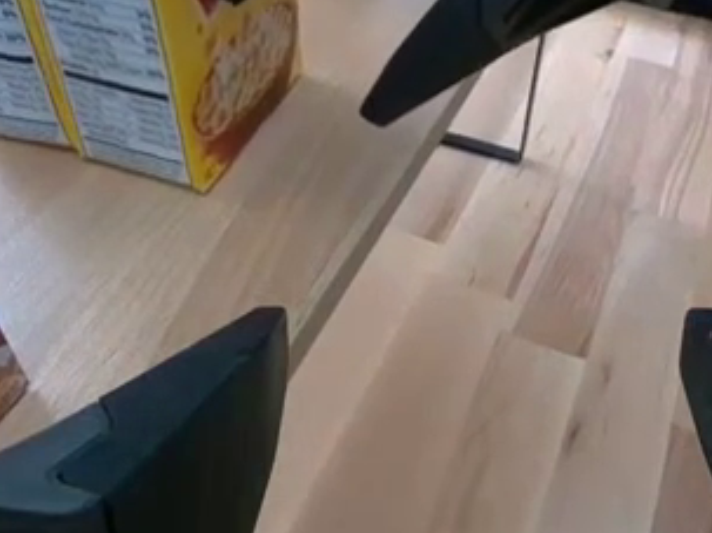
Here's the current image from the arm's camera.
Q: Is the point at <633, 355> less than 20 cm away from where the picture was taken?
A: nope
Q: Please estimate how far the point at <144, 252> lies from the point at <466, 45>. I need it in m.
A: 0.106 m
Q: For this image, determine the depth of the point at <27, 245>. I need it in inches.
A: 8.5 in
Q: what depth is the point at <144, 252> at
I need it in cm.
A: 21.4 cm
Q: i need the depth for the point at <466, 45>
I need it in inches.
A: 6.4 in
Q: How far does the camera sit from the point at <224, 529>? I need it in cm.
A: 8.7 cm
